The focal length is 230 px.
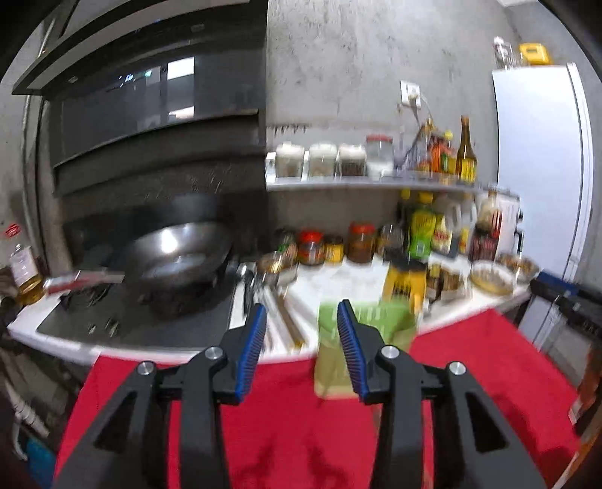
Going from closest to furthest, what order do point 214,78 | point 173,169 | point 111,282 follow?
point 111,282
point 214,78
point 173,169

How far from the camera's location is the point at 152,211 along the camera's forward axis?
0.658 metres

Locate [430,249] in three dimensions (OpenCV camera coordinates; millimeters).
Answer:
(511, -16, 806)

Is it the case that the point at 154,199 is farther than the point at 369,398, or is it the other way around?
the point at 154,199

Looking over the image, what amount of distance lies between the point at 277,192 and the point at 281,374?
21.02 inches

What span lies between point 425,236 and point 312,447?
0.764 m

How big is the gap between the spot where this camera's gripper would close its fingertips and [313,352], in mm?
320

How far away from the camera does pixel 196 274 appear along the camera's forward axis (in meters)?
0.457

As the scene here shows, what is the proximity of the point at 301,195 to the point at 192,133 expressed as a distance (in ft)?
1.306

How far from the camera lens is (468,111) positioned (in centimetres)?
65.6

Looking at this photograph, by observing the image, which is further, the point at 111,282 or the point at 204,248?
the point at 204,248

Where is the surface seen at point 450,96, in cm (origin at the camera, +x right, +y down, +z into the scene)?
(60.9, -63.5, 62.8)

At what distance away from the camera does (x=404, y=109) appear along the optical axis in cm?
64.5

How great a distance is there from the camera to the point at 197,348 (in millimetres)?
404

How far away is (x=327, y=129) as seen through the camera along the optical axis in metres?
0.652

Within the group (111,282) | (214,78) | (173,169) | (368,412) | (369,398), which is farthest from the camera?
(173,169)

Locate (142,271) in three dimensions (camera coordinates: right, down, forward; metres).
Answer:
(-0.455, 0.051, 0.558)

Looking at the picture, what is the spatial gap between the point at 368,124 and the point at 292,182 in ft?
1.171

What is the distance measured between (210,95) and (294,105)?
0.257 metres

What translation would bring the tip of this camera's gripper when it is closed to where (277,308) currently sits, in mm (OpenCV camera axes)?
(-56, 98, 423)

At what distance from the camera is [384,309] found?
34.4 cm

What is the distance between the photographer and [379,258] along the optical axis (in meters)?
0.799

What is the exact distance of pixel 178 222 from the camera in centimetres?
68.9

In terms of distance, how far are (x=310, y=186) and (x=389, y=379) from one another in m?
0.567

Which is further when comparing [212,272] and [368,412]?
[212,272]

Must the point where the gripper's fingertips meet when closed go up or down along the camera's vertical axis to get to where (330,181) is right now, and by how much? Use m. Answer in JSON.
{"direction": "up", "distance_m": 0.225}

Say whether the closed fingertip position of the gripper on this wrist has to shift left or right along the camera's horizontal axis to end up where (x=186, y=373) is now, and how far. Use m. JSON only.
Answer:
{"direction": "left", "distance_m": 0.038}
